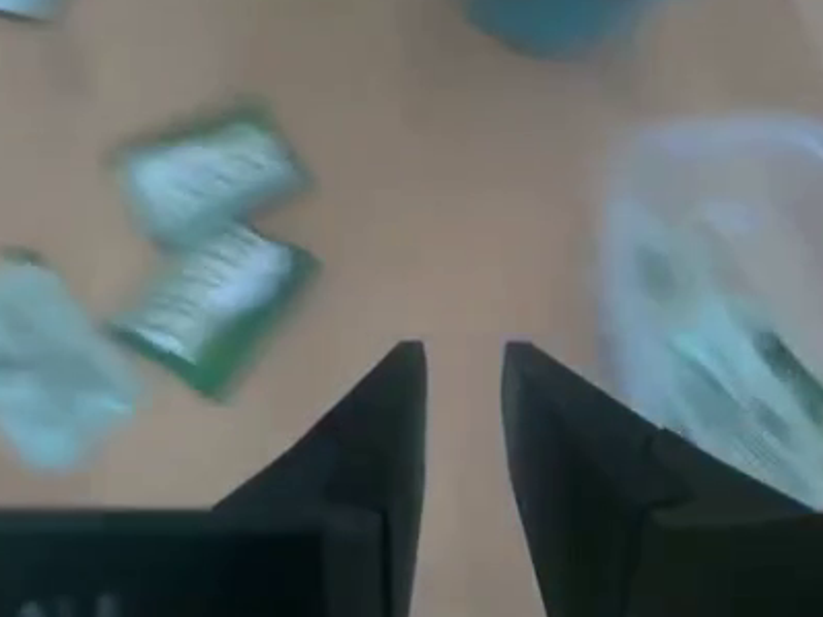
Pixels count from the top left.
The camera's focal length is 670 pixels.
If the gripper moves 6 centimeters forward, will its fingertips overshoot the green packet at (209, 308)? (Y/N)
N

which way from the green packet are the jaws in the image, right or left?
Right

